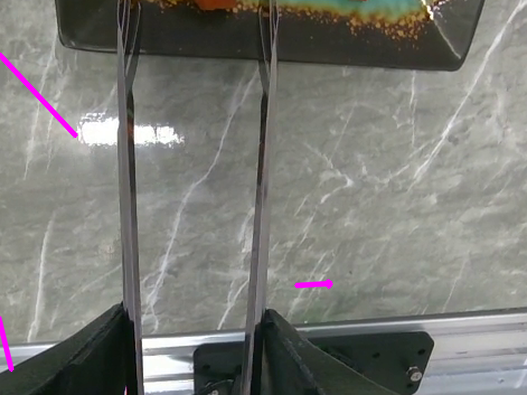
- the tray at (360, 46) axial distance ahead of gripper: 14.8 centimetres
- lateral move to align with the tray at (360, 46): right 8.0 centimetres
